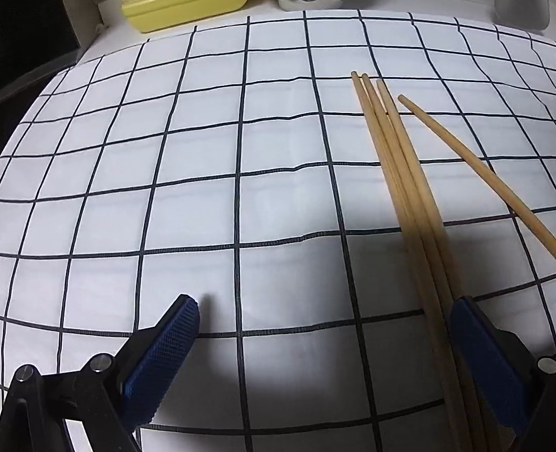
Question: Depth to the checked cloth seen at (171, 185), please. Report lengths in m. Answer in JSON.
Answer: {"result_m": 0.157}

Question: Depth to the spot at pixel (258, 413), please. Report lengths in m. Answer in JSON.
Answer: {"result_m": 0.101}

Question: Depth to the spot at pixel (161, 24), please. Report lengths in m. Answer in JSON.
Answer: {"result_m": 0.257}

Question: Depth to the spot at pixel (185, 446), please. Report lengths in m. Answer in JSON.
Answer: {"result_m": 0.095}

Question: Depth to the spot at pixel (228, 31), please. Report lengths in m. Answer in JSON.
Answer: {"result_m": 0.218}

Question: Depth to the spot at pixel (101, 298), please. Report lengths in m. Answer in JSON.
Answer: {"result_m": 0.129}

